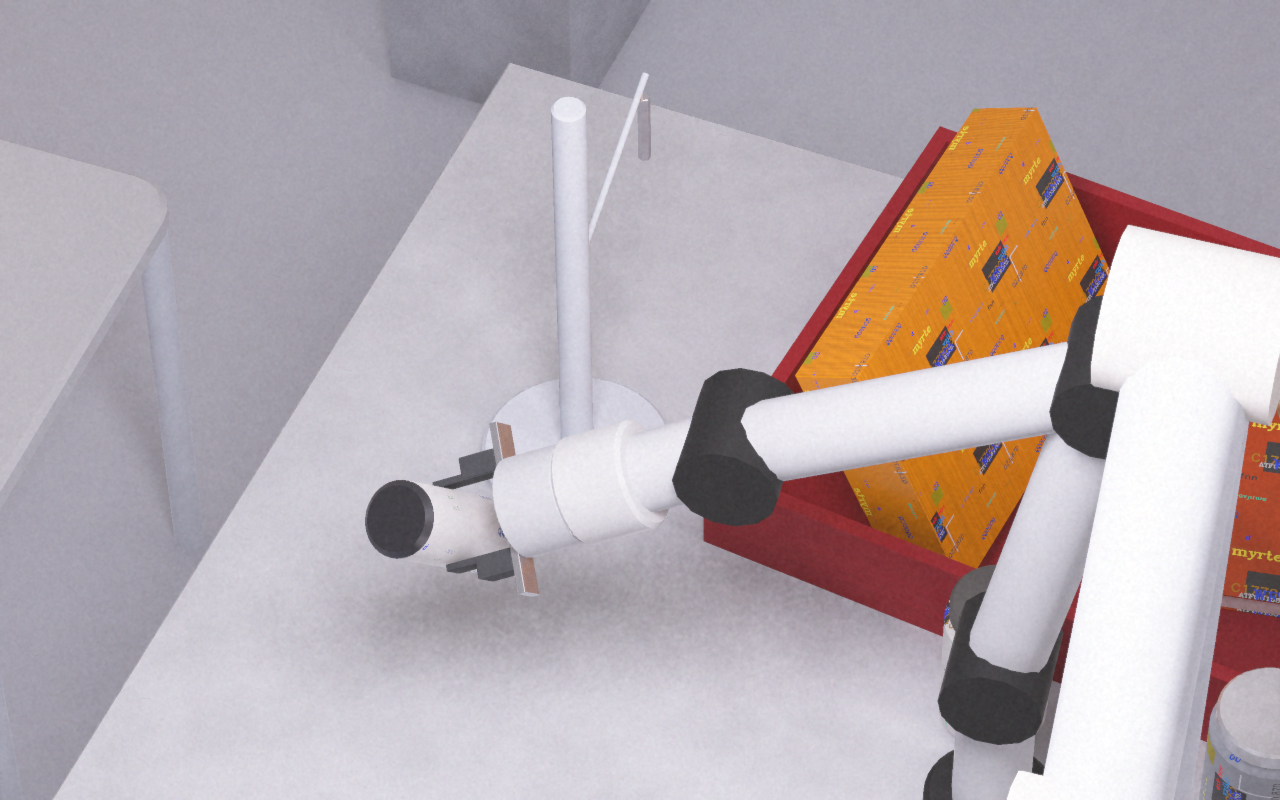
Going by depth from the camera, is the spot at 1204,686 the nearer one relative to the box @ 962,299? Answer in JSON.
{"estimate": true}
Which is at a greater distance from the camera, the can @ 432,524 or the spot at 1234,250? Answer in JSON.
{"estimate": "can @ 432,524"}
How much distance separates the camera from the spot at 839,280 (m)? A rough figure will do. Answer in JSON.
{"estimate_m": 3.5}
